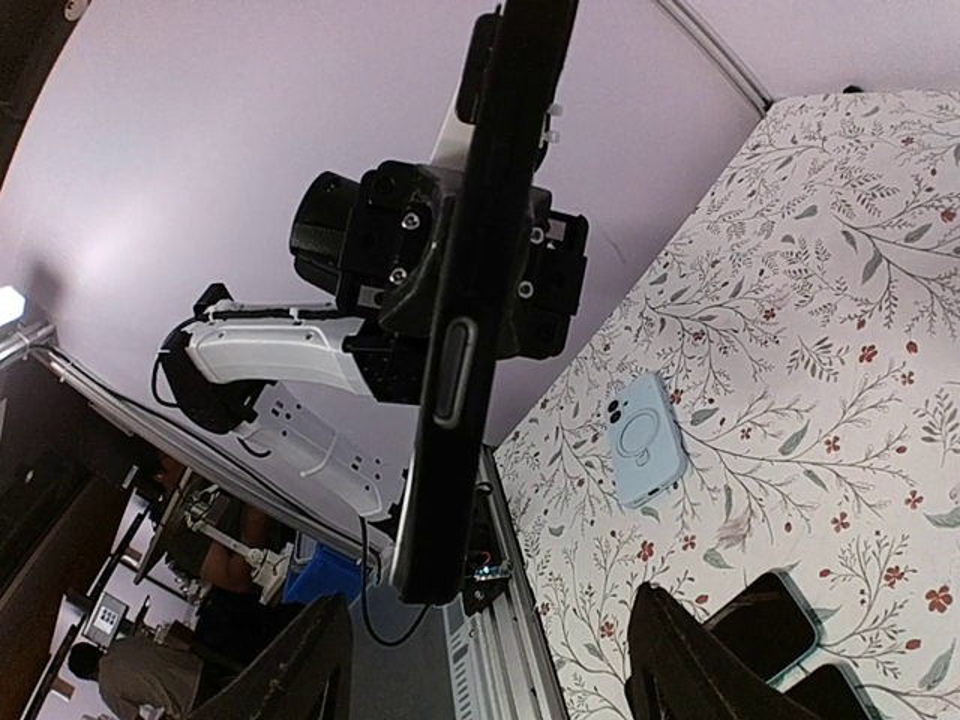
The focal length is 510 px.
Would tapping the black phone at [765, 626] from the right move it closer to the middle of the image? yes
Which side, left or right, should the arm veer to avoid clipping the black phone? left
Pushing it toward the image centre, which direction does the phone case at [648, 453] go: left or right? left
